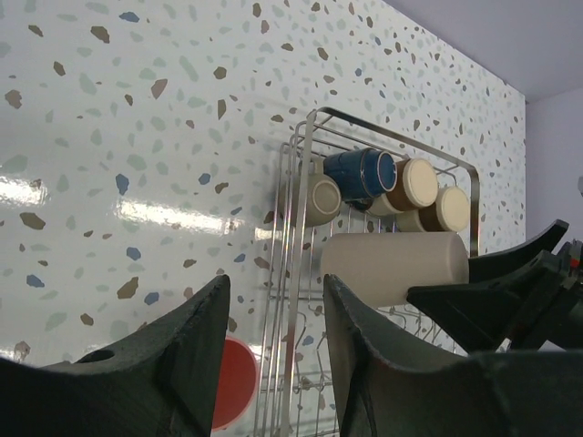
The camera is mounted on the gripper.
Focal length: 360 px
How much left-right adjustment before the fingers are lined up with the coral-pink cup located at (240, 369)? Left by 4.5 centimetres.
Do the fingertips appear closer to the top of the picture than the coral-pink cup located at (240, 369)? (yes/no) Yes.
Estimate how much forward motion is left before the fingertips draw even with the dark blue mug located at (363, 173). Roughly 24.1 centimetres.
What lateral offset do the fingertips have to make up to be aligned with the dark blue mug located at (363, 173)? Right by 8.7 centimetres.
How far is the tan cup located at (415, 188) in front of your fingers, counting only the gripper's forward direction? Roughly 24.7 centimetres.
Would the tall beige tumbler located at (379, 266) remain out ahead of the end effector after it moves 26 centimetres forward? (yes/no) No.
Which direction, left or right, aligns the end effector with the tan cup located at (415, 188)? Right.
